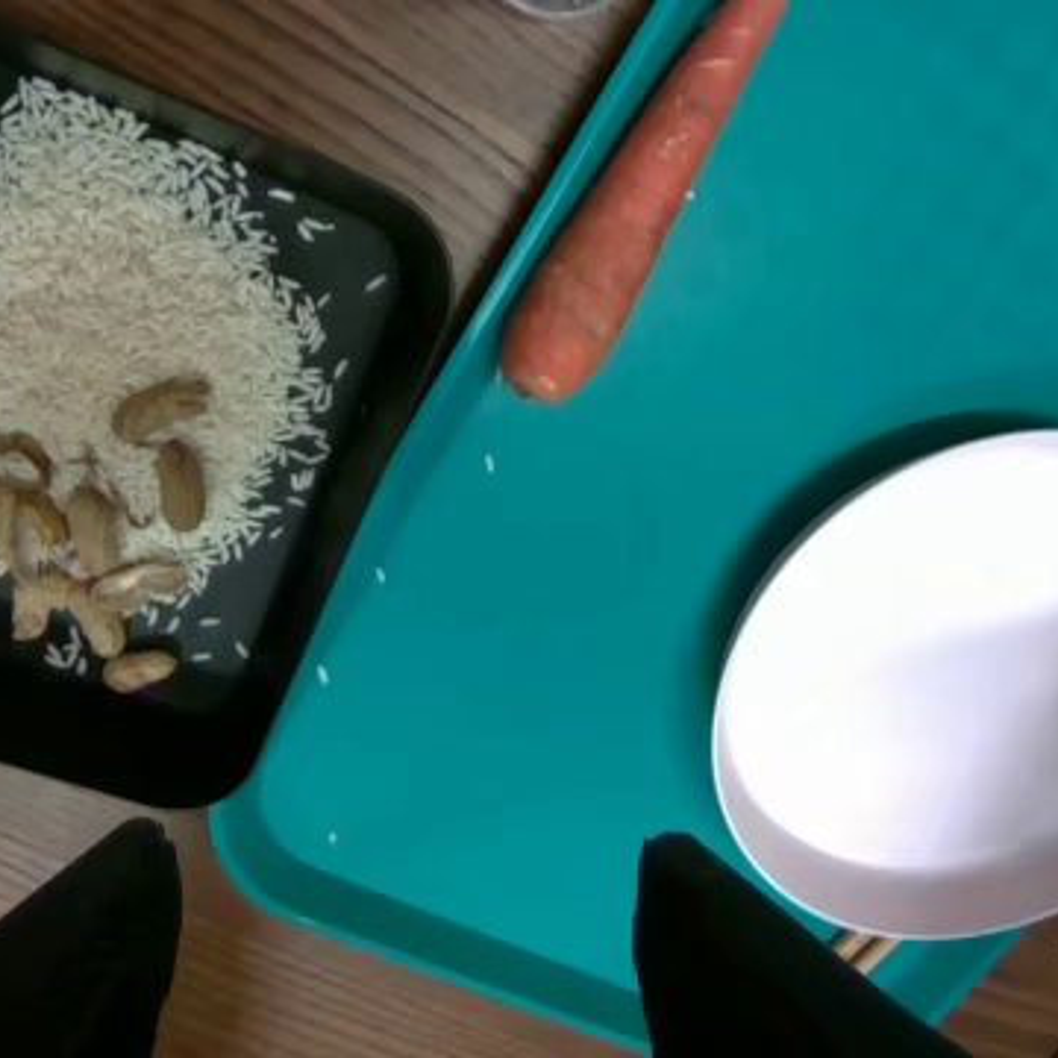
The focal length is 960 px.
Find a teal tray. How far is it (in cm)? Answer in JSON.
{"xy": [1012, 236], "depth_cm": 28.0}
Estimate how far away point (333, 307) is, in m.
0.270
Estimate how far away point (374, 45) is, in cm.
25.0
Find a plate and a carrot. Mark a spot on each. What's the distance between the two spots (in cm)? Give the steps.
Plate: pixel (1000, 665), depth ≈ 33.2 cm
Carrot: pixel (595, 268), depth ≈ 25.2 cm
Offset in the image plane ≈ 19.6 cm
Depth offset = 33.2 - 25.2 = 8.0 cm
Distance = sqrt(offset in the image plane^2 + depth offset^2) = sqrt(19.6^2 + 8.0^2) = 21.2 cm
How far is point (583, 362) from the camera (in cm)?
25.5
